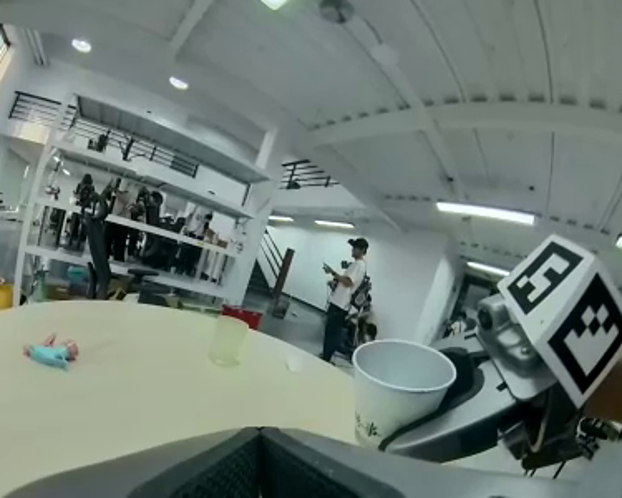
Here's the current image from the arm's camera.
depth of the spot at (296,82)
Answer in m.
about 2.49 metres
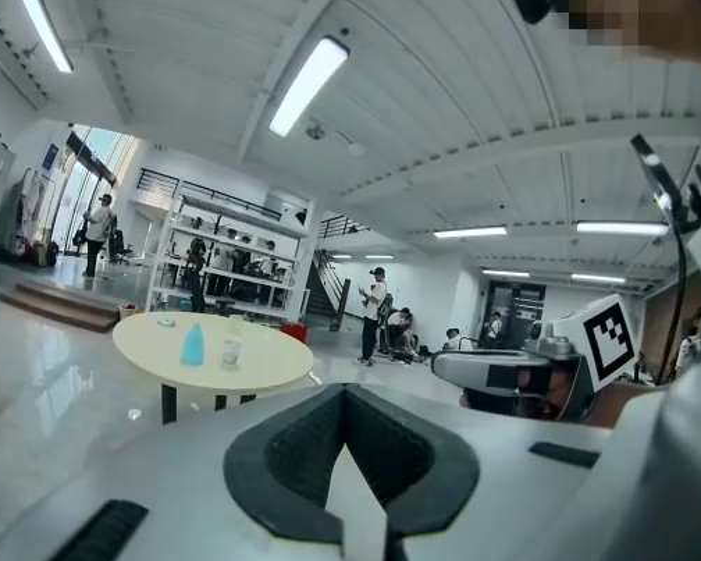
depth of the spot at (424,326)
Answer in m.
about 5.22 metres
